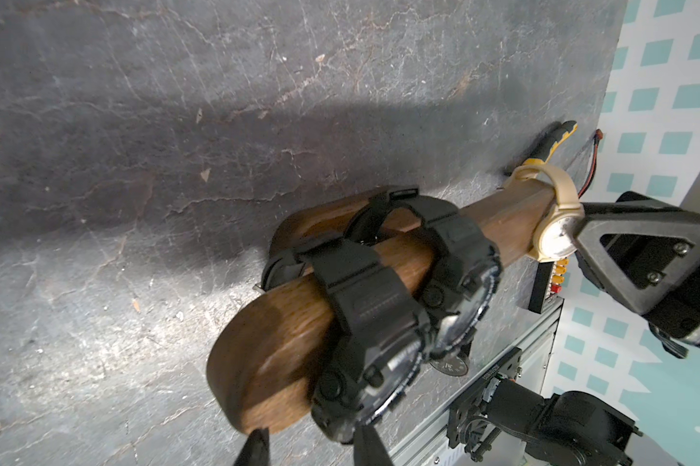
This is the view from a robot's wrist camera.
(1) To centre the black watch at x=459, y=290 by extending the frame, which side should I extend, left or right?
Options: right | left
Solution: right
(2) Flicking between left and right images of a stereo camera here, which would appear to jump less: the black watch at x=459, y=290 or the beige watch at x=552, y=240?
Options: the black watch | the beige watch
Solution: the beige watch
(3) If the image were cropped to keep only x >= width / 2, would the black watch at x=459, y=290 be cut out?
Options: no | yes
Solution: no
